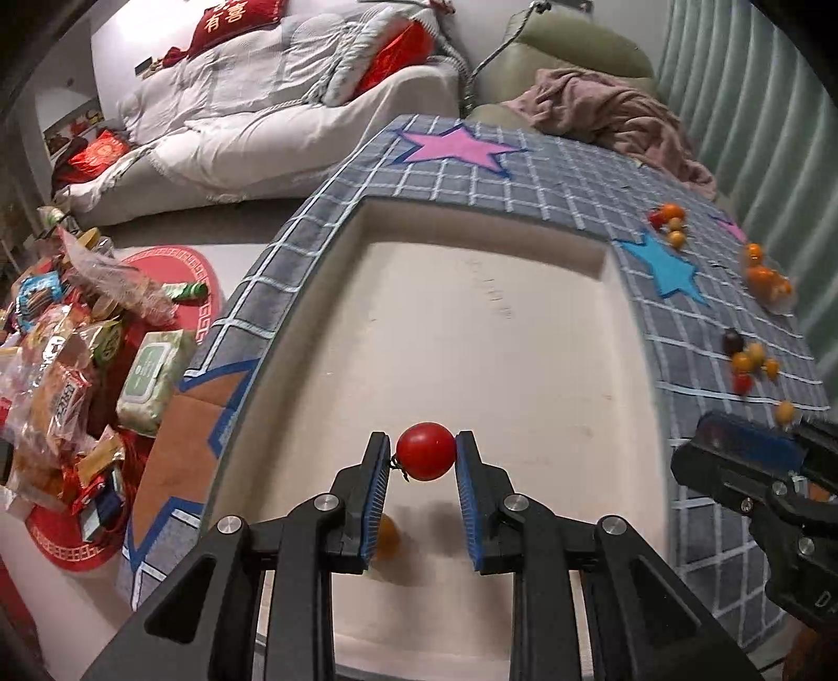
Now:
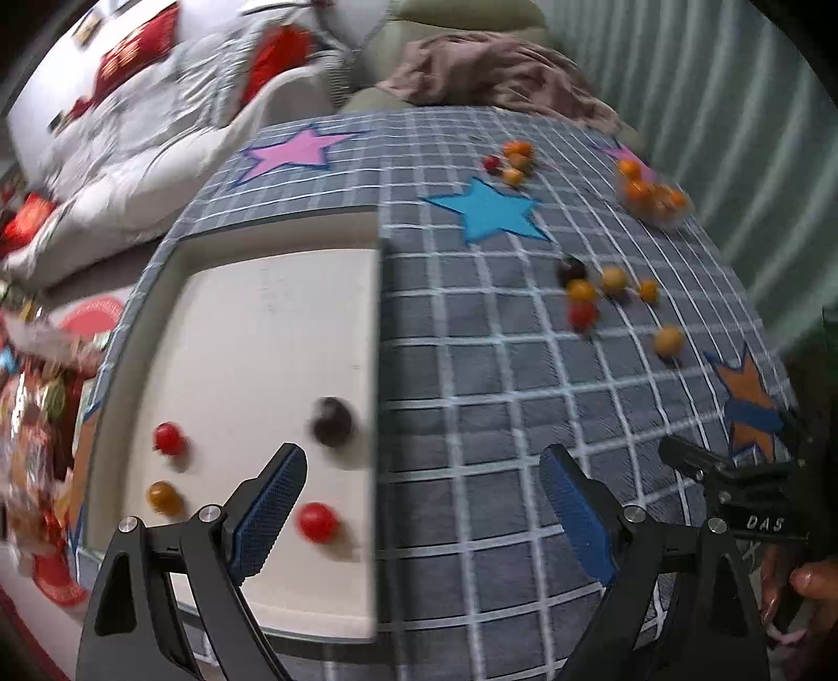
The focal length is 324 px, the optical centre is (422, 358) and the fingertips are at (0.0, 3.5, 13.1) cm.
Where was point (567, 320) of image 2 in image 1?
[732, 384]
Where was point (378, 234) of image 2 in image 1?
[602, 266]
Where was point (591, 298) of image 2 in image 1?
[747, 369]
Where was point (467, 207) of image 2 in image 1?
[651, 259]
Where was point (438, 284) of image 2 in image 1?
[654, 331]
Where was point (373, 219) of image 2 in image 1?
[600, 251]
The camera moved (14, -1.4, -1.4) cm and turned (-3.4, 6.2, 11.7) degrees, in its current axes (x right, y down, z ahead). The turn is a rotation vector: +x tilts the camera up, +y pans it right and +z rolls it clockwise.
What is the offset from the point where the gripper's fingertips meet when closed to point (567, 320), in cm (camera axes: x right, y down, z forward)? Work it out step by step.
Match in image 1: (732, 384)
Lens distortion: too large to triangulate
Depth ≈ 22.7 cm
Right of the camera ≈ 11.0 cm
Down from the camera ≈ -2.8 cm
From the fingertips = (right, down, depth) - fingertips = (11.0, -2.8, 22.7) - (0.0, 3.5, 13.1) = (11.0, -6.3, 9.6) cm
Between the fingers? no
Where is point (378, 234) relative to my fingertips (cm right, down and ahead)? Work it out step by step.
Match in image 1: (602, 266)
Lens distortion: too large to triangulate
Depth ≈ 26.2 cm
Right of the camera ≈ -3.8 cm
Down from the camera ≈ -10.6 cm
From the fingertips = (right, down, depth) - fingertips = (-3.8, -10.6, 26.2) - (0.0, 3.5, 13.1) = (-3.8, -14.1, 13.1) cm
Between the fingers? no
